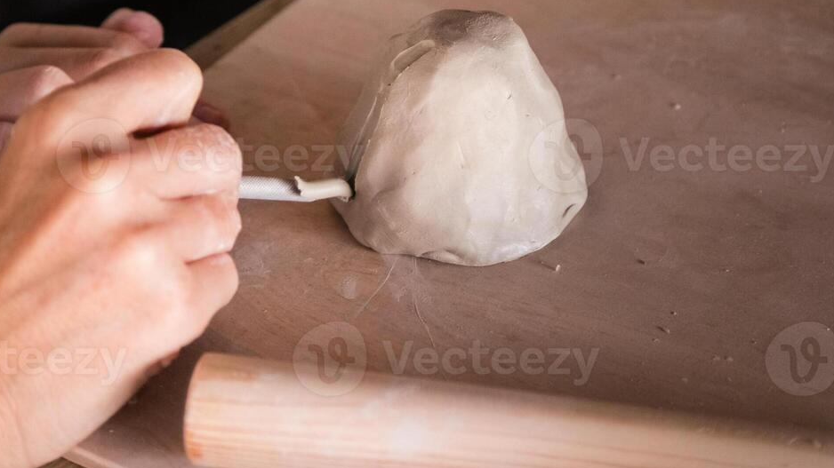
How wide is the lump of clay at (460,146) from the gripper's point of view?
Looks like 9.1 cm.

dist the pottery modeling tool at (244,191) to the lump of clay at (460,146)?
My estimate is 7.7 cm.

